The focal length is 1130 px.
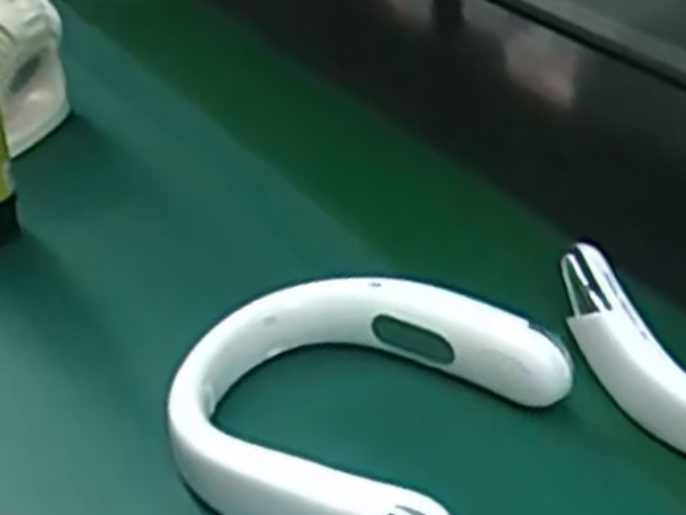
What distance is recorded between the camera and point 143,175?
39.50 inches

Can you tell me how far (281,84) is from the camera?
121.6cm

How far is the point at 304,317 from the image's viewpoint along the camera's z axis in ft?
2.382

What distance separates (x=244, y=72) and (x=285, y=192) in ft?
0.873

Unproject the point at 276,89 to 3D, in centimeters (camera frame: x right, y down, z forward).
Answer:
(-7.2, -18.1, 122.1)

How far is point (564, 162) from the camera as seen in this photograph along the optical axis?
7.142ft

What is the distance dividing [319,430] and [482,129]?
1458mm

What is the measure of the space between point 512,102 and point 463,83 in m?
0.109

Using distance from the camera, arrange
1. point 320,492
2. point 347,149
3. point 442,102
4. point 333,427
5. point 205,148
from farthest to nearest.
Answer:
point 442,102 > point 347,149 > point 205,148 > point 333,427 > point 320,492

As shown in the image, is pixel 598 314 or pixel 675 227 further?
pixel 675 227

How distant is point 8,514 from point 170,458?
90mm

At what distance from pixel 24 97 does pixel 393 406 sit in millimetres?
460

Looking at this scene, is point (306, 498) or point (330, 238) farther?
point (330, 238)

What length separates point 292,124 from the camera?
4.040 ft

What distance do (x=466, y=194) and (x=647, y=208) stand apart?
3.483ft

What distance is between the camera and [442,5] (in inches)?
89.92

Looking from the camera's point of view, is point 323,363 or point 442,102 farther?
point 442,102

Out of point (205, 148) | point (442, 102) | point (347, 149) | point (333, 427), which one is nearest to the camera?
point (333, 427)

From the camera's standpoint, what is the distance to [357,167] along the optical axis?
1.240 metres

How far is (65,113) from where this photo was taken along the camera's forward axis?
1.022 meters

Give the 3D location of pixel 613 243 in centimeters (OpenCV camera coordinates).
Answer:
(53.7, -2.8, 222.9)

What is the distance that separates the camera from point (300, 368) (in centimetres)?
73.1

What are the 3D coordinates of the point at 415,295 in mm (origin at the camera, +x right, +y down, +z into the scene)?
(45, 24, 705)
